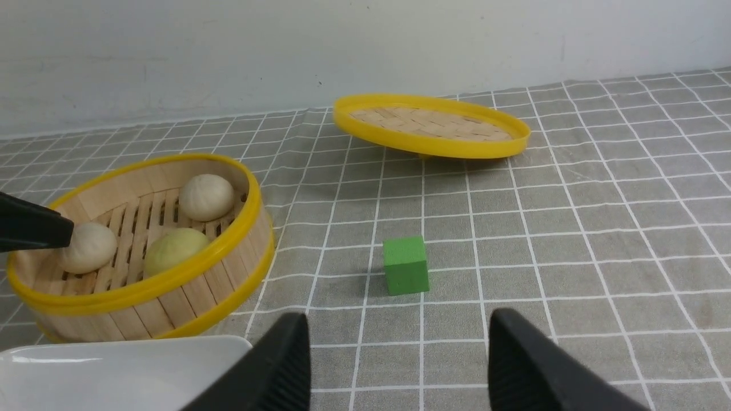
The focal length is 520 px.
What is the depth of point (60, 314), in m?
0.39
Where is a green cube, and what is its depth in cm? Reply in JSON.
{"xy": [404, 250], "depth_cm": 42.5}
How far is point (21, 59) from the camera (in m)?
0.79
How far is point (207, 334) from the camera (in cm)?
42.8
